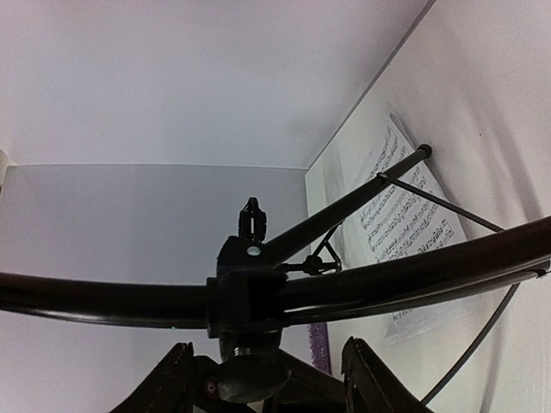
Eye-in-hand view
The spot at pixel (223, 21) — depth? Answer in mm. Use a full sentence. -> Looking through the camera, the spot at pixel (223, 21) is about 366 mm away.
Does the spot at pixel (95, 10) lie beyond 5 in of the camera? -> Yes.
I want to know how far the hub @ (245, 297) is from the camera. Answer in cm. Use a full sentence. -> The camera sees the hub @ (245, 297) at a depth of 9.2 cm.
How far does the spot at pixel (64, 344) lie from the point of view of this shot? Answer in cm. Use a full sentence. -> The distance between the lens and the spot at pixel (64, 344) is 59.0 cm.
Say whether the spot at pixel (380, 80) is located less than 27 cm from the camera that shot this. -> No.
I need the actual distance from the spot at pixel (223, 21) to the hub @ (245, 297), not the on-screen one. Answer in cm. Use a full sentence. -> The distance of the spot at pixel (223, 21) from the hub @ (245, 297) is about 40.9 cm.
